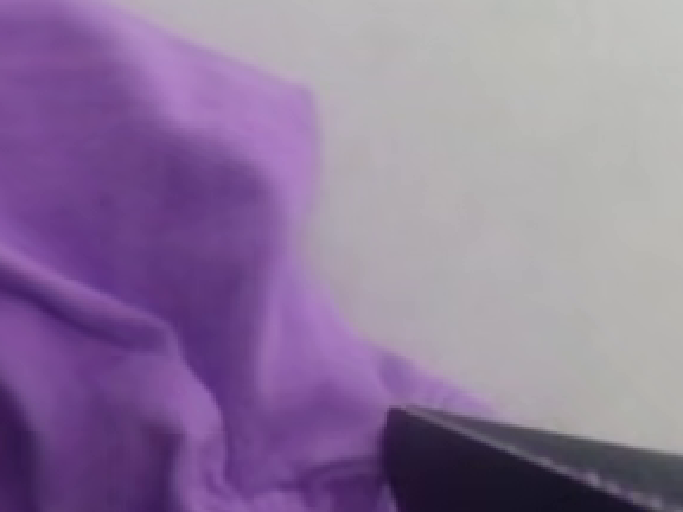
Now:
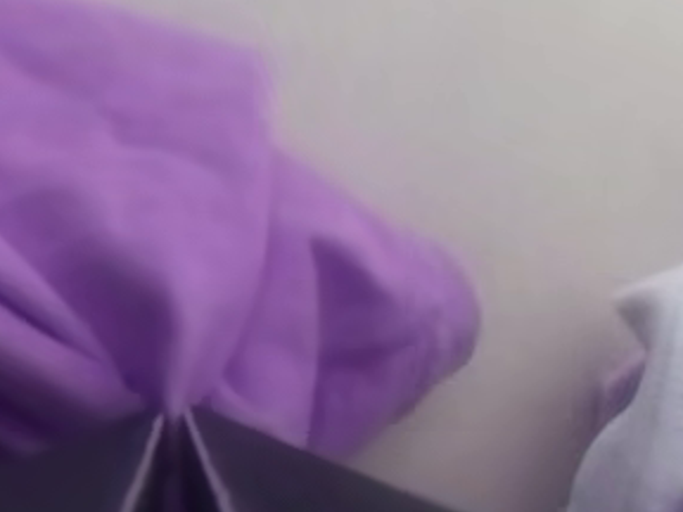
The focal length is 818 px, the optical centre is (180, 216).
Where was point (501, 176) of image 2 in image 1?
out of view
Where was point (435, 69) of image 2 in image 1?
[545, 421]
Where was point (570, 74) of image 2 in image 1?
out of view
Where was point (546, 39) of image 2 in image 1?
out of view
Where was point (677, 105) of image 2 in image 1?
out of view
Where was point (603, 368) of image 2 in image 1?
out of view
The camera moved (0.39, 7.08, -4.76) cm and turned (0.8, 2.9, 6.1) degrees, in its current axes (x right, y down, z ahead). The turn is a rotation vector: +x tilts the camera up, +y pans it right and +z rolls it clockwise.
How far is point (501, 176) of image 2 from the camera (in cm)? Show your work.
Match in image 1: out of view, so can't triangulate
Depth ≈ 18.9 cm
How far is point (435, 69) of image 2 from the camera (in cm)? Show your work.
Match in image 1: (545, 421)
Lens distortion: too large to triangulate
Depth ≈ 19.3 cm
